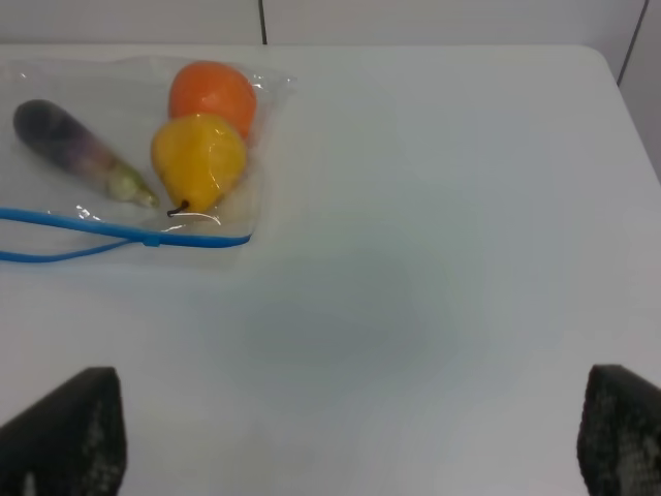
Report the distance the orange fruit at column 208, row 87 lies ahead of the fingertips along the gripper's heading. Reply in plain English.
Ignoring sideways offset, the orange fruit at column 208, row 87 is ahead of the fingertips along the gripper's axis by 43.0 centimeters.

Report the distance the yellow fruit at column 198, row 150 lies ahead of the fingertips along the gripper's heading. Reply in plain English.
Ignoring sideways offset, the yellow fruit at column 198, row 150 is ahead of the fingertips along the gripper's axis by 37.1 centimeters.

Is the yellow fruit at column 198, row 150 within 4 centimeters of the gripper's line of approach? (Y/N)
N

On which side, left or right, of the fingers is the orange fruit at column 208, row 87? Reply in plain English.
To reach the orange fruit at column 208, row 87, the hand has to go left.

